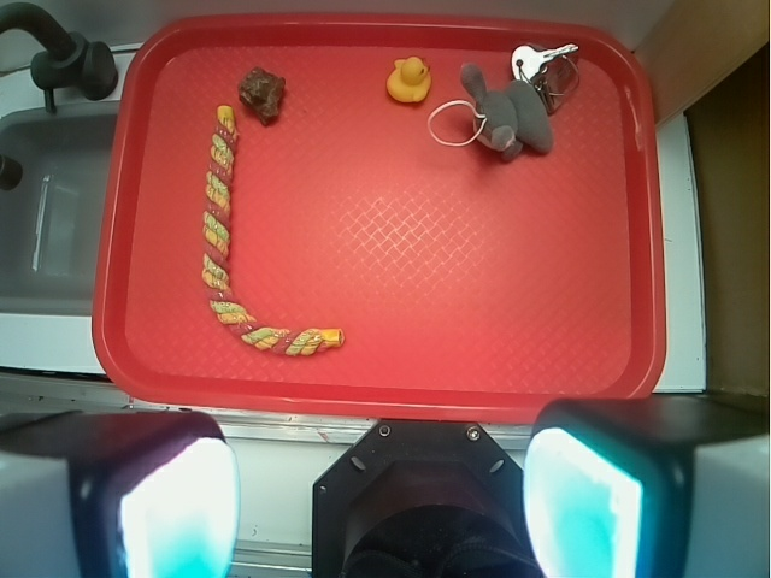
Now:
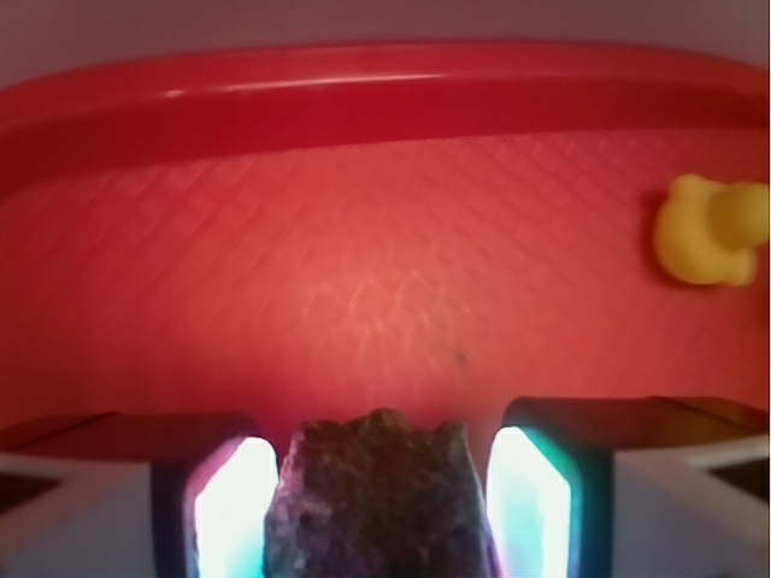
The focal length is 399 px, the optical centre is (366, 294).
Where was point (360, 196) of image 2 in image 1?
[286, 62]
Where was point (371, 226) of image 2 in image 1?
[287, 71]
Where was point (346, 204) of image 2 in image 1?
[281, 64]
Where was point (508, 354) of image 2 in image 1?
[322, 115]
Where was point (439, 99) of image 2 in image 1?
[314, 31]
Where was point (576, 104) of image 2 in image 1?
[367, 35]
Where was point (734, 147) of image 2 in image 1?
[457, 57]
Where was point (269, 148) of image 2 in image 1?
[261, 45]
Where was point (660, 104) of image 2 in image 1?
[408, 36]
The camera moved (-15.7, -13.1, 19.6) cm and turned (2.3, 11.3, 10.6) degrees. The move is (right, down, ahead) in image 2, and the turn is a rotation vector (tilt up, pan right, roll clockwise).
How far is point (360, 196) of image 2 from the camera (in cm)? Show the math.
In image 1: (286, 62)
Lens distortion: small
Corrected for the turn = (286, 62) rotated by (-2.3, -11.3, -10.6) degrees = (160, 94)
Disparity in x = 160 - 360 = -200 px
Pixels from centre = 160 - 366 = -206 px
Depth = (focal length × move right - pixels from centre × move ahead) / disparity = (399 × (-15.7) - (-206) × 19.6) / (-200) = (-6264.3 - (-4037.6)) / (-200) = -2226.7 / (-200) = 11.1 cm
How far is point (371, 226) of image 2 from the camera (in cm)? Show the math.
In image 1: (287, 71)
Lens distortion: small
Corrected for the turn = (287, 71) rotated by (-2.3, -11.3, -10.6) degrees = (162, 103)
Disparity in x = 162 - 371 = -209 px
Pixels from centre = 162 - 366 = -204 px
Depth = (focal length × move right - pixels from centre × move ahead) / disparity = (399 × (-15.7) - (-204) × 19.6) / (-209) = (-6264.3 - (-3998.4)) / (-209) = -2265.9 / (-209) = 10.8 cm
